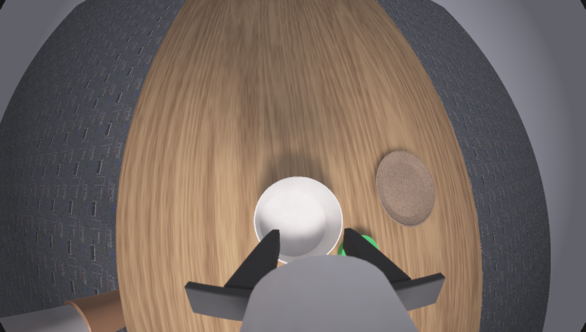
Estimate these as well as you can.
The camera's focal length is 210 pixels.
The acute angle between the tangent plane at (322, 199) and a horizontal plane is 83°.
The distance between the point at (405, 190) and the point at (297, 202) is 19 centimeters.
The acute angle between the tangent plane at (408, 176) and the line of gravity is 90°.
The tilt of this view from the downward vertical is 21°.
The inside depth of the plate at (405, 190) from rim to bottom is 1 centimeter.
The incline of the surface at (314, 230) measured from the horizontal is 0°.
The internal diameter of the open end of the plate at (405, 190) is 13 centimeters.
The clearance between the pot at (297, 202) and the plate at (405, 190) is 9 centimeters.
